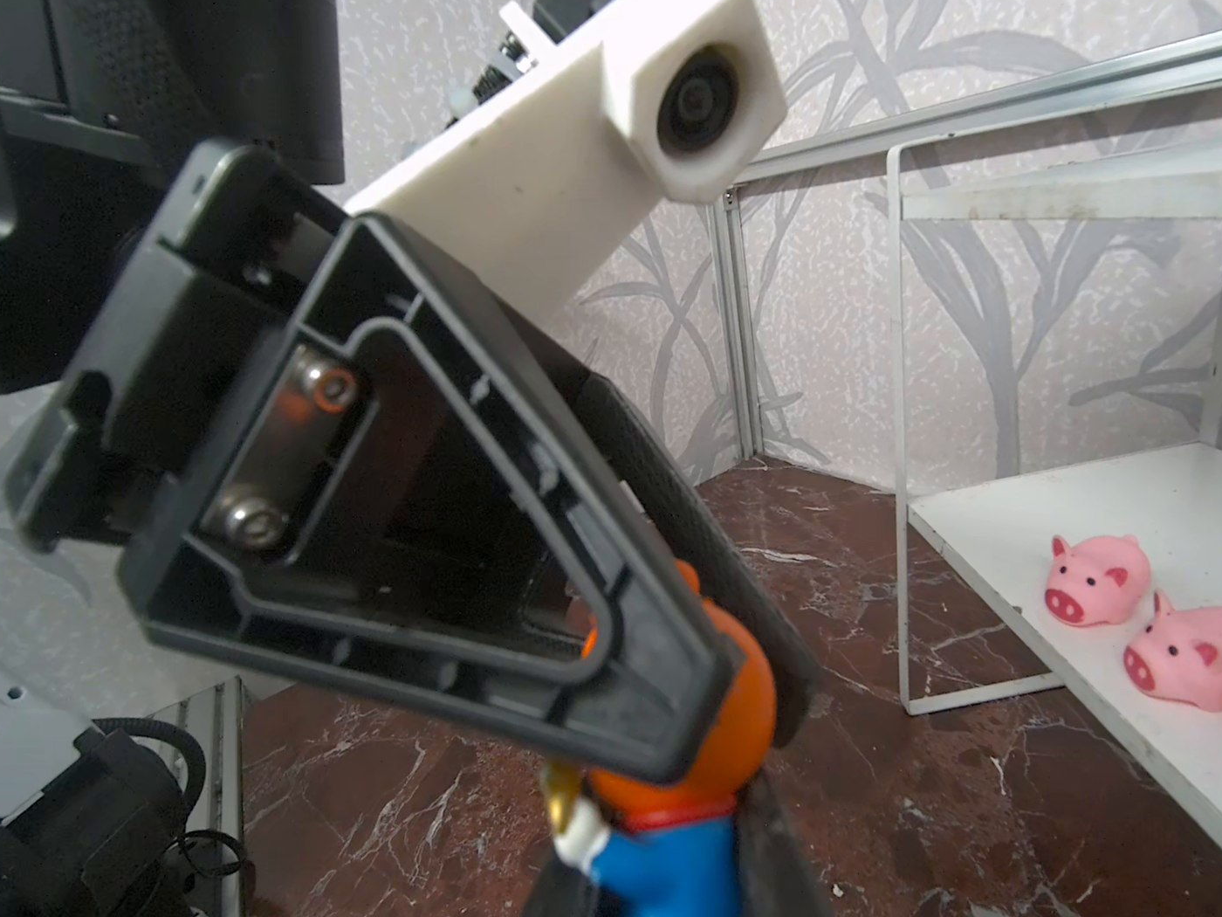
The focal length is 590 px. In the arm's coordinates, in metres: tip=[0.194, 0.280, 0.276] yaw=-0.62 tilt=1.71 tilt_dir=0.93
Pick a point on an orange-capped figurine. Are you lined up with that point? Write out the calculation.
Orange-capped figurine: at (666, 886)
Spot straight below the gripper: (658, 790)
Offset right in the image ≈ 0.003 m
Offset up in the image ≈ -0.023 m
Image right, in the arm's axes = (cos(yaw), sin(yaw)) = (cos(-0.62), sin(-0.62)) = (0.814, -0.581)
Image up, in the arm's axes = (-sin(yaw), cos(yaw)) = (0.581, 0.814)
Move = offset right × image right + offset up × image up = 0.003 × (0.814, -0.581) + (-0.023) × (0.581, 0.814) = (-0.011, -0.020) m
New position = tip + move = (0.194, 0.280) + (-0.011, -0.020) = (0.183, 0.260) m
Distance to move = √((-0.011)² + (-0.020)²) = 0.023 m
Lined up (within 0.02 m)? 0.023 ≥ 0.02, so no
